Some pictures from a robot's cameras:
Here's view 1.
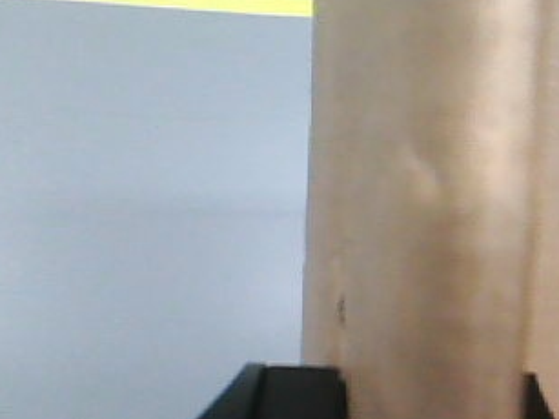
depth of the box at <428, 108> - 75 millimeters
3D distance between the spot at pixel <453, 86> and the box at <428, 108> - 3 millimeters
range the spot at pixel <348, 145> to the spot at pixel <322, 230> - 35 millimeters
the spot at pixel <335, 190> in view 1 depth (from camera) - 122 millimeters
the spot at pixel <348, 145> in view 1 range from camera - 109 millimeters
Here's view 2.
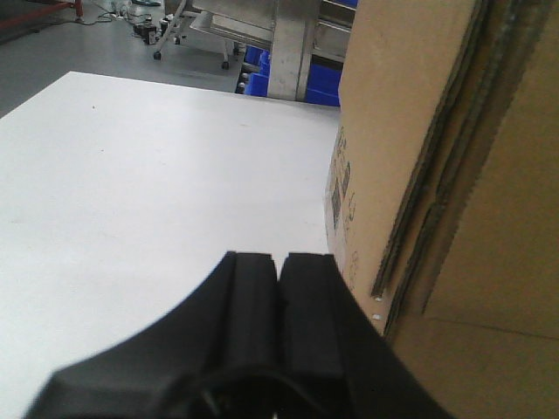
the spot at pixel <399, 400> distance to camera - 62 millimeters
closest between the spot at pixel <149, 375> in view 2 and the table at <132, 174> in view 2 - The spot at pixel <149, 375> in view 2
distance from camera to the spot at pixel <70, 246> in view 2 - 367 millimeters
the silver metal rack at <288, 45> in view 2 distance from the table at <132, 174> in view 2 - 365 millimeters
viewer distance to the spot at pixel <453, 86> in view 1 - 72 millimeters
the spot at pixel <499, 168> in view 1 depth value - 70 millimeters
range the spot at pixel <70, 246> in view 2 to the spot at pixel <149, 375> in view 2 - 343 millimeters
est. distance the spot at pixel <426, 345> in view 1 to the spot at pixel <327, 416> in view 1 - 28 millimeters
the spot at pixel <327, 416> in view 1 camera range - 97 millimeters
